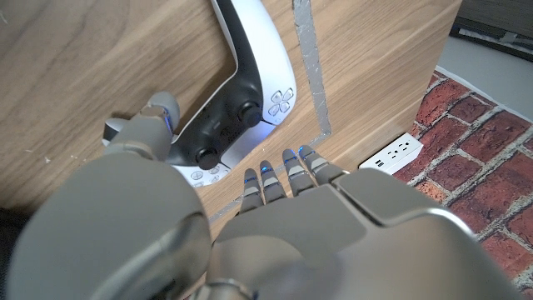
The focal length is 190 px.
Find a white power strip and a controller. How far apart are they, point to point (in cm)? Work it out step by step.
White power strip: at (400, 152), depth ≈ 43.5 cm
Controller: at (248, 105), depth ≈ 14.9 cm
Gap in the image plane ≈ 33.9 cm
Depth gap = 43.5 - 14.9 = 28.6 cm
Straight-line distance = √(gap in the image plane² + depth gap²) = √(33.9² + 28.6²) = 44.4 cm
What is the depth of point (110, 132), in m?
0.151
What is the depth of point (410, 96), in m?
0.349
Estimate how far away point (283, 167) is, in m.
0.324
